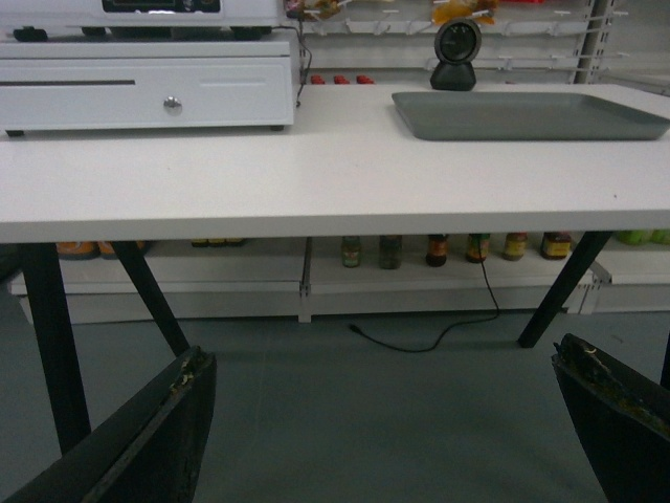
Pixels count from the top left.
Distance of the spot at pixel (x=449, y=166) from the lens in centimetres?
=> 48.2
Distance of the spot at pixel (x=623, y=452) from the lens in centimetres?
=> 8.0
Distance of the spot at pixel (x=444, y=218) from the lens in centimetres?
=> 37.6
